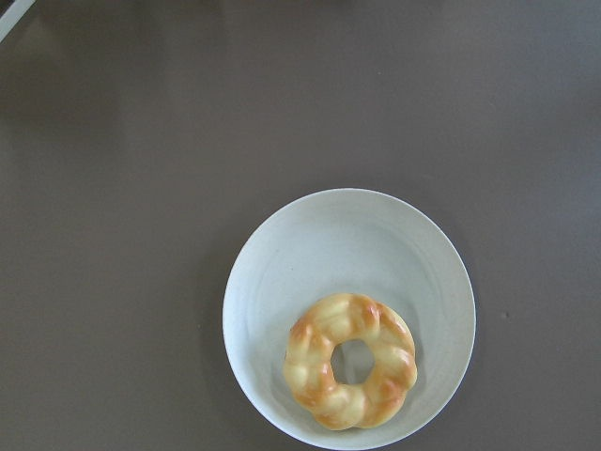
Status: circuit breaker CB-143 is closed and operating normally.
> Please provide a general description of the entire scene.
A round, pale dish rests on a plain dark grey surface and holds a single ring-shaped, golden-brown item resembling a twisted pastry. The rest of the surface is largely empty, apart from a pale strip at the upper left corner.
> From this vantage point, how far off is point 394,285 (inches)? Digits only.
14.6
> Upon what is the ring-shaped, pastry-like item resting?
The ring-shaped item is resting in the round white dish.
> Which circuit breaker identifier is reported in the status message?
CB-143
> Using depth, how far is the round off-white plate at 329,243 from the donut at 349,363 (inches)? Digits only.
3.9
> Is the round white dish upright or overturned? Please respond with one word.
Upright
